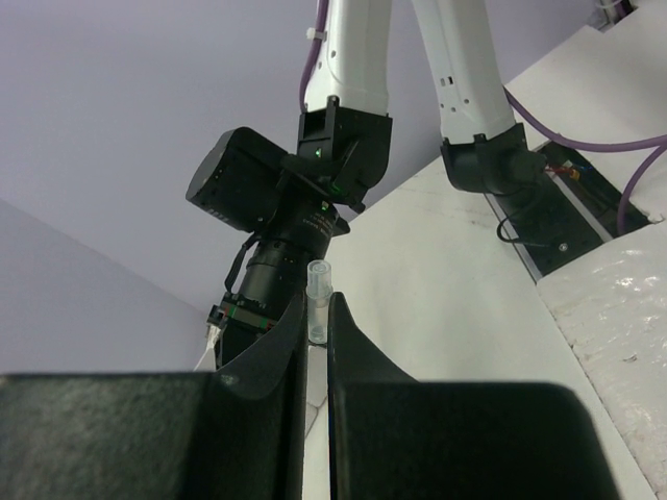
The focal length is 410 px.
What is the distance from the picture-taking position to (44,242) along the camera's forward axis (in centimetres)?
82.4

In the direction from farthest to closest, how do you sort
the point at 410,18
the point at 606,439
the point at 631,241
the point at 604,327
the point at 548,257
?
the point at 410,18 > the point at 548,257 > the point at 631,241 > the point at 604,327 > the point at 606,439

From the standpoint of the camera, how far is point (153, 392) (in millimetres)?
34

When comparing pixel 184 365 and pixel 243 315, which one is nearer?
pixel 243 315

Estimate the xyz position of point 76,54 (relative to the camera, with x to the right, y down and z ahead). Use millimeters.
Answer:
(-424, -319, 646)

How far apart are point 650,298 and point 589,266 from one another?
0.219 feet

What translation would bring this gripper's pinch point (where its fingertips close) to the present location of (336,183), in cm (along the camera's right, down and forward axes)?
(0.5, -7.6, 15.8)

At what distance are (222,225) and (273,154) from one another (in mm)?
610

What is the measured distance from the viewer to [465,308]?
1.669ft

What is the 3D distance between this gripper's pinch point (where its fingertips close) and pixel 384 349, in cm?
43.7

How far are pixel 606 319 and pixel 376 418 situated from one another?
433 mm

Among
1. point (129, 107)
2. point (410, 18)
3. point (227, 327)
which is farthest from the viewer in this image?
point (129, 107)

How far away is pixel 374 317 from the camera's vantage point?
2.016 ft

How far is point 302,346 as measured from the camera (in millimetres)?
101

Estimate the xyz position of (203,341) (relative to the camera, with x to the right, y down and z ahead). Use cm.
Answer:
(-34.0, 22.0, 101.1)

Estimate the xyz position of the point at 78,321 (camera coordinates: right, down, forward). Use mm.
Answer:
(-514, 134, 791)

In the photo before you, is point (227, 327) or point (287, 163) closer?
point (227, 327)

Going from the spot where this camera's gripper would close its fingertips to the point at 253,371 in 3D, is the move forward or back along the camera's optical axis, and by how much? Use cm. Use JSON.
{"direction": "back", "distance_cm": 6.8}

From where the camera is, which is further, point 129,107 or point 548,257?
point 129,107

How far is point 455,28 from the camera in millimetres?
371

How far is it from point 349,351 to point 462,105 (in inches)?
14.94

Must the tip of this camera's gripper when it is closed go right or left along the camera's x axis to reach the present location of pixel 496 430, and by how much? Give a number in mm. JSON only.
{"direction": "right", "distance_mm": 21}

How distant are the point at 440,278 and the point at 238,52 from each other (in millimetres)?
479

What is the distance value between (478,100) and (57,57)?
2.179 feet

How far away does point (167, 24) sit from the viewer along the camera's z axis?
24.47 inches

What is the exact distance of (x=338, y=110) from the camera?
0.306 m

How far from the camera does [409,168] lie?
2.628 feet
